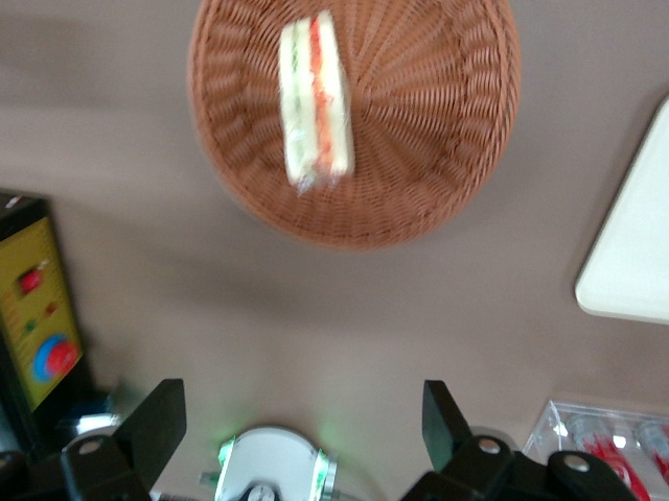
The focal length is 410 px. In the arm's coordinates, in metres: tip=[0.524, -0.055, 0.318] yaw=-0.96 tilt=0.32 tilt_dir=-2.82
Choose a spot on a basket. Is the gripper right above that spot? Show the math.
Basket: pixel (433, 65)
Spot straight below the gripper: (351, 174)
Offset right in the picture ≈ 0.077 m
Offset up in the picture ≈ 0.108 m
Picture right, in the arm's axes = (cos(yaw), sin(yaw)) = (cos(-0.96), sin(-0.96)) = (0.574, -0.819)
Picture up, in the arm's axes = (-sin(yaw), cos(yaw)) = (0.819, 0.574)
Move = offset right × picture right + offset up × picture up = 0.077 × (0.574, -0.819) + 0.108 × (0.819, 0.574) = (0.133, -0.001) m
Goal = tip + move = (0.524, -0.055) + (0.133, -0.001) = (0.657, -0.056) m
Distance to move = √(0.133² + (-0.001)²) = 0.133 m
Lined up (within 0.02 m)? 0.133 ≥ 0.02, so no
